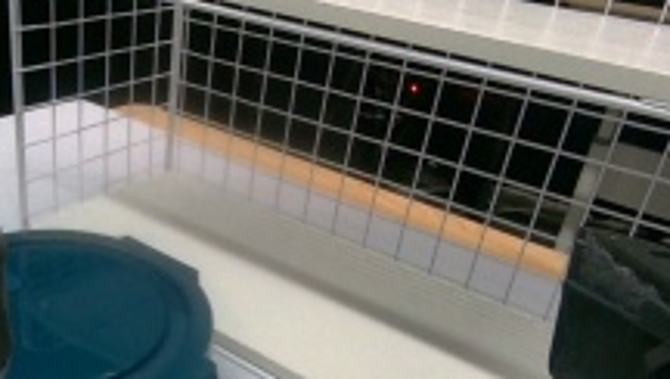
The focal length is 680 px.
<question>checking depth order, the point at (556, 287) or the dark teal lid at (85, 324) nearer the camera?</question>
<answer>The dark teal lid at (85, 324)</answer>
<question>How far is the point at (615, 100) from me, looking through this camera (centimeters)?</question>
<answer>Around 25.3 centimeters</answer>
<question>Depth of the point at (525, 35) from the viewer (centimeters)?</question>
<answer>Around 28.1 centimeters</answer>
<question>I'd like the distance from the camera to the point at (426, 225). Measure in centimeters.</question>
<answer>Around 58.0 centimeters</answer>
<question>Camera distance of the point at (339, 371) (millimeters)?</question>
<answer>Around 361 millimeters</answer>
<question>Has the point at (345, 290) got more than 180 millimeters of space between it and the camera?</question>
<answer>Yes</answer>
